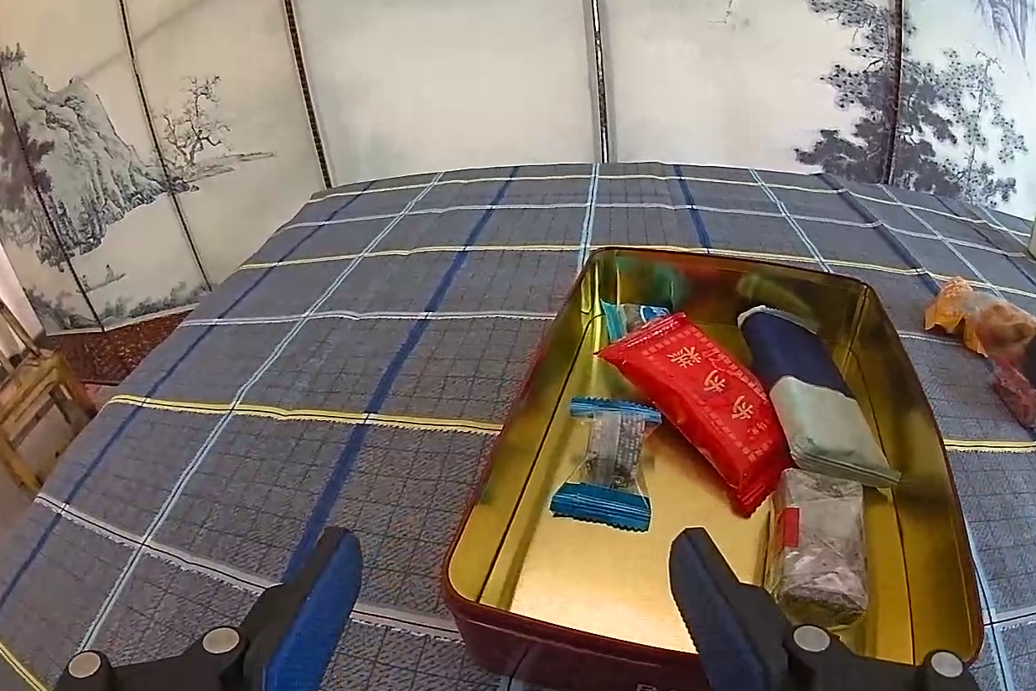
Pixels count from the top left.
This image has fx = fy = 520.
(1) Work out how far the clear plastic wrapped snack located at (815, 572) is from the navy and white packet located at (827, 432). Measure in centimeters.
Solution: 7.6 cm
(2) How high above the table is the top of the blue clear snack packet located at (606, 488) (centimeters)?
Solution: 2.8 cm
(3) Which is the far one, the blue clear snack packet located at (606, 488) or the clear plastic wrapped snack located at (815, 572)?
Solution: the blue clear snack packet
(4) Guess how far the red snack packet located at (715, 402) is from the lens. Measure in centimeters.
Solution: 23.2 cm
